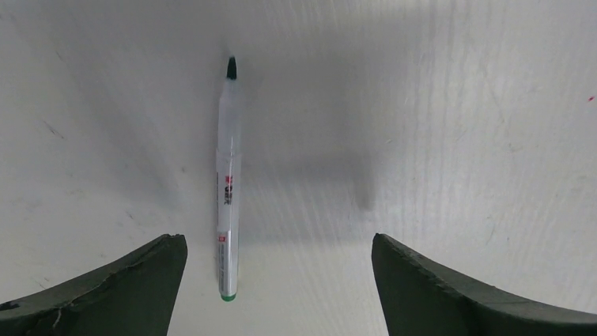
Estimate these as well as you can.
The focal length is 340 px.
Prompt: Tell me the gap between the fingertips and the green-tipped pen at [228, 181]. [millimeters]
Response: 31 millimeters

